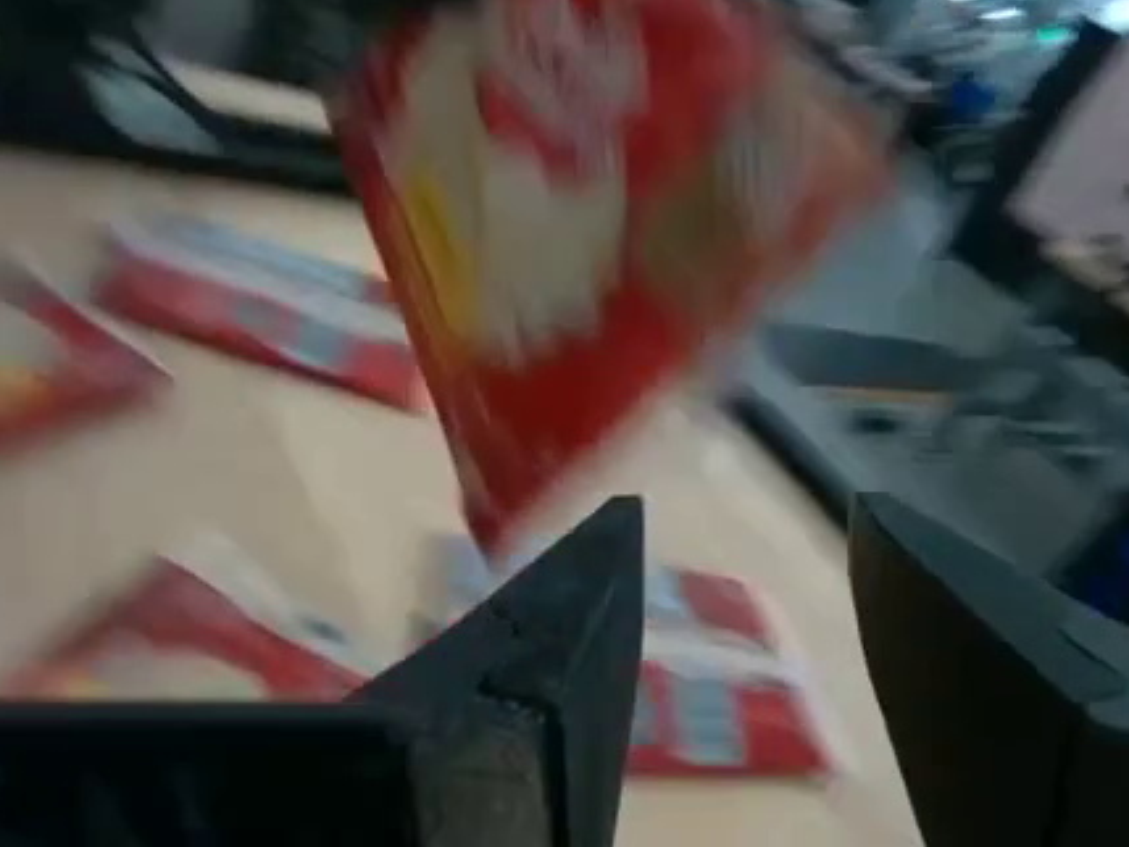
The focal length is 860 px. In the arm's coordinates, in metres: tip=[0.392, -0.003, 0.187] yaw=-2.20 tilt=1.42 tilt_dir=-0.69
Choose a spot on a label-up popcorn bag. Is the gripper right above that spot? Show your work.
Label-up popcorn bag: pixel (601, 261)
Spot straight below the gripper: below the picture
Gap right in the picture: about -0.023 m
Gap up in the picture: about 0.089 m
Picture right, in the arm's axes = (cos(yaw), sin(yaw)) = (cos(-2.20), sin(-2.20)) = (-0.589, -0.808)
Picture up, in the arm's axes = (-sin(yaw), cos(yaw)) = (0.808, -0.589)
Move = gap right * picture right + gap up * picture up = -0.023 * (-0.589, -0.808) + 0.089 * (0.808, -0.589) = (0.085, -0.034) m
New position = tip + move = (0.392, -0.003) + (0.085, -0.034) = (0.477, -0.037) m
Length of the move = sqrt(0.085^2 + (-0.034)^2) = 0.092 m
Lined up (within 0.02 m)? 0.092 >= 0.02, so no
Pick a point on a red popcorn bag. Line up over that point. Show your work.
Red popcorn bag: pixel (198, 280)
Spot straight below the gripper: below the picture
Gap right in the picture: about -0.188 m
Gap up in the picture: about 0.301 m
Picture right, in the arm's axes = (cos(yaw), sin(yaw)) = (cos(-2.20), sin(-2.20)) = (-0.589, -0.808)
Picture up, in the arm's axes = (-sin(yaw), cos(yaw)) = (0.808, -0.589)
Move = gap right * picture right + gap up * picture up = -0.188 * (-0.589, -0.808) + 0.301 * (0.808, -0.589) = (0.354, -0.025) m
New position = tip + move = (0.392, -0.003) + (0.354, -0.025) = (0.746, -0.028) m
Length of the move = sqrt(0.354^2 + (-0.025)^2) = 0.355 m
Lined up already (within 0.02 m)? 0.355 >= 0.02, so no
